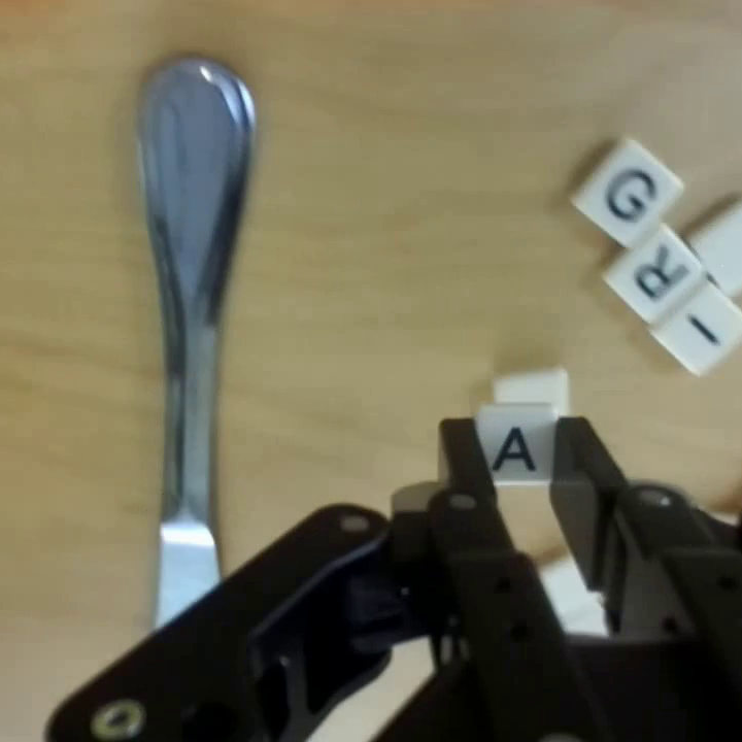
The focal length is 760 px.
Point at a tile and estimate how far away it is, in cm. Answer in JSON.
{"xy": [628, 194], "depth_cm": 17.3}
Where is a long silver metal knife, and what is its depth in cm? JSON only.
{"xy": [197, 106], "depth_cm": 16.2}
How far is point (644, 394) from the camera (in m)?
0.198
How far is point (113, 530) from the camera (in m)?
0.210
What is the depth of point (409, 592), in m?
0.121
